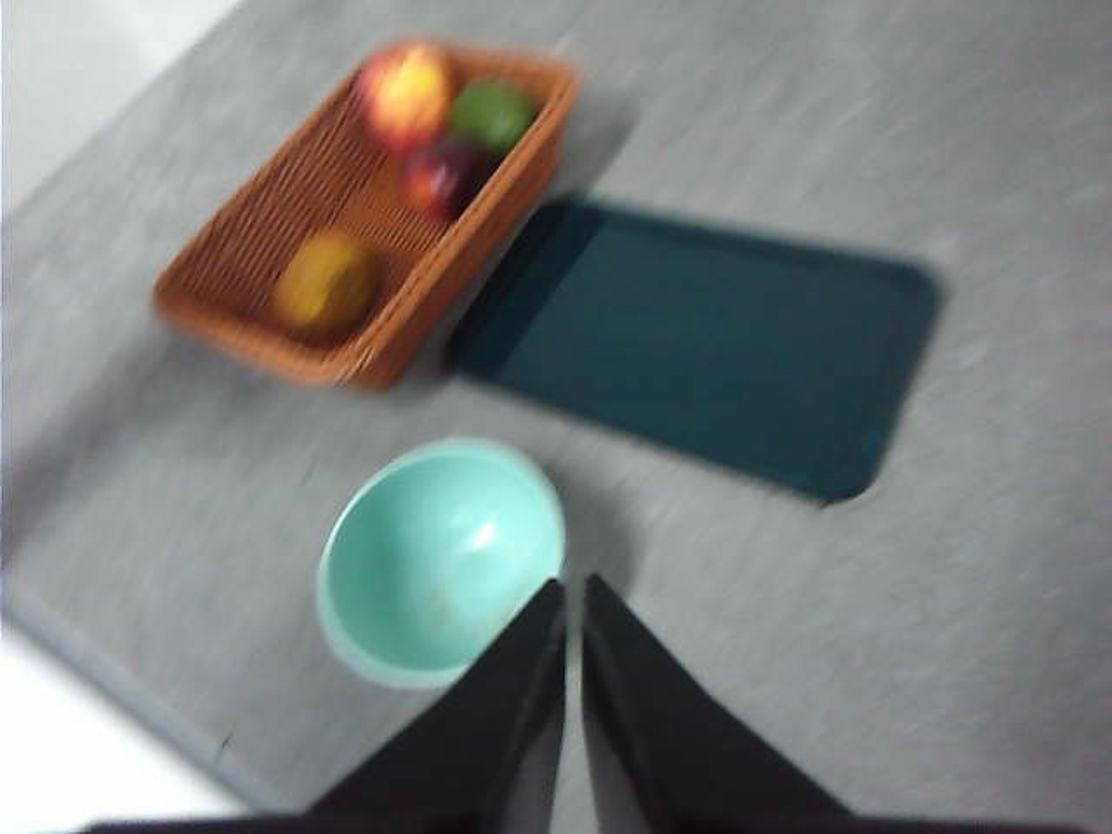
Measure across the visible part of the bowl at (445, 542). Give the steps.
Real size ~ 12.7 cm
Edges: (338, 656), (529, 461)
Size in the image = sqrt((529 - 338)**2 + (656 - 461)**2) = 273 px
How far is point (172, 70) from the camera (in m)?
0.80
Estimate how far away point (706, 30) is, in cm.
61.6
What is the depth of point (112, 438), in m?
0.54
